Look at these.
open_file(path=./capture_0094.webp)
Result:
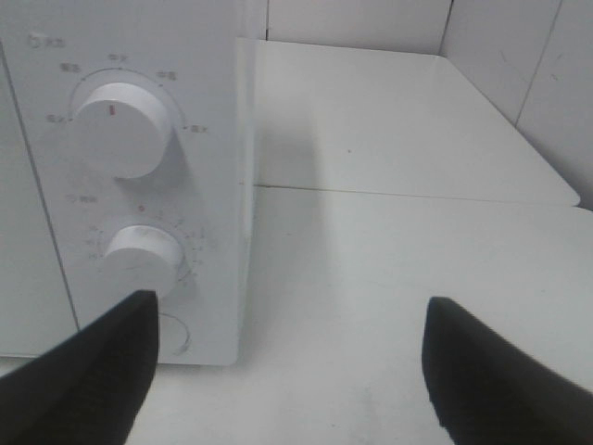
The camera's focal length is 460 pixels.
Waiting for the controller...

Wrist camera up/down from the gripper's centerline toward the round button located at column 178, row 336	down
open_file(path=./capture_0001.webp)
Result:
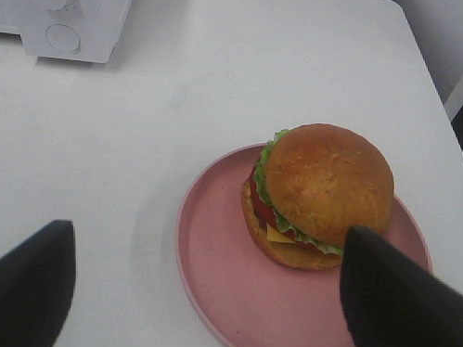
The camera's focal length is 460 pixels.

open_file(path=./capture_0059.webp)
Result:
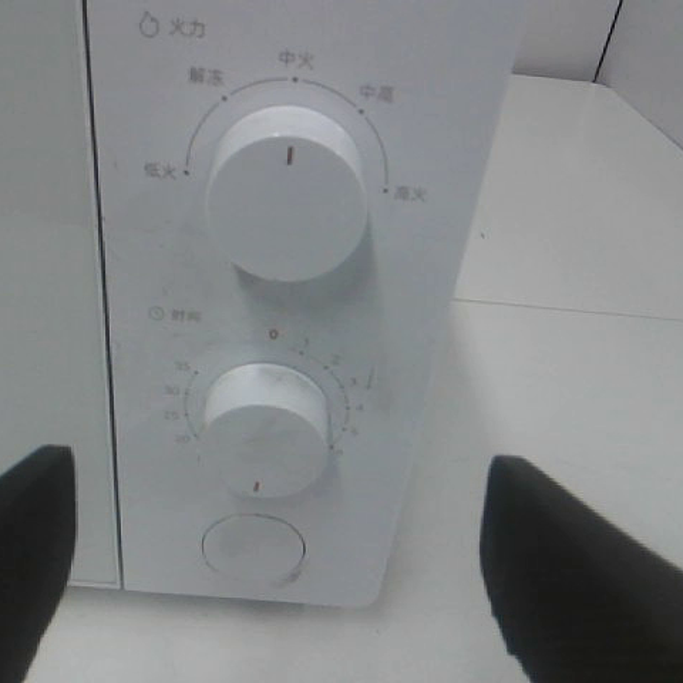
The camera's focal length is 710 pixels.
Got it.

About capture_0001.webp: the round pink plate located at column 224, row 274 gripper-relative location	1.2 centimeters right, 16.0 centimeters down and 20.1 centimeters forward
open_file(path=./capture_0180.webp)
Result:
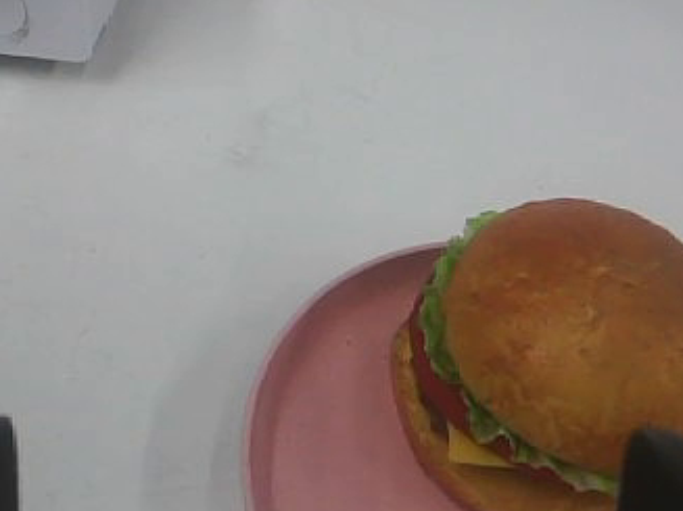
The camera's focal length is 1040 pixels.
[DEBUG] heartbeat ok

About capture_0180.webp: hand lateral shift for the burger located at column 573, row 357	8.0 centimeters right
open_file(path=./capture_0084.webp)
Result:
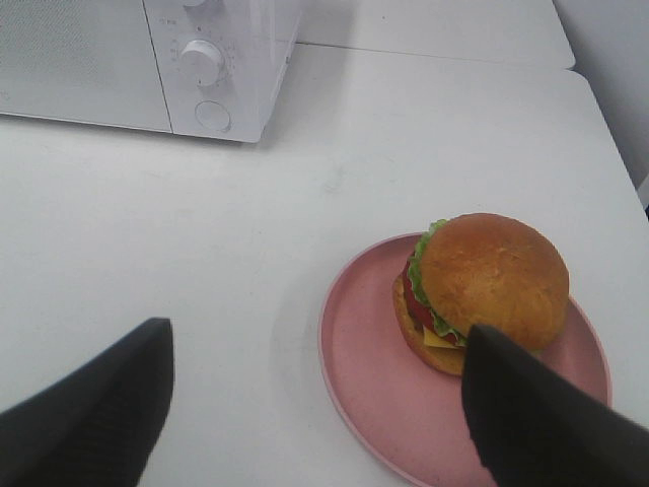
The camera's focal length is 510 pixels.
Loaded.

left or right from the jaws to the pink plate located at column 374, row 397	right
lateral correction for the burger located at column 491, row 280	right
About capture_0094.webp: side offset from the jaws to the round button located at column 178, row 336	6.7 centimeters left
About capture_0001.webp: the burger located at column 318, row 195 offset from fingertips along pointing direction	18.7 centimeters
